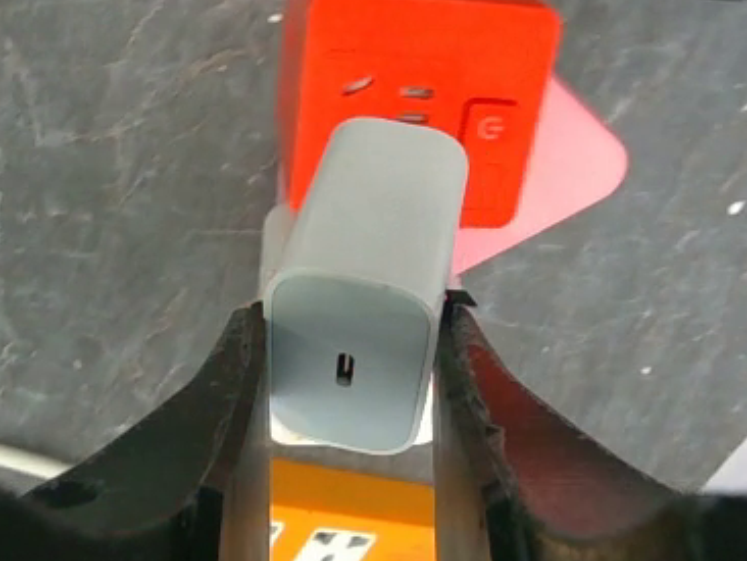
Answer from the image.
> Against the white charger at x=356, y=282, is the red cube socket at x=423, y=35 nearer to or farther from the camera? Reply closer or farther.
farther
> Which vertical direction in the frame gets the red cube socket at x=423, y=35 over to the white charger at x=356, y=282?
down
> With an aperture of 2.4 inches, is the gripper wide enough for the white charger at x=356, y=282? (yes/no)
yes
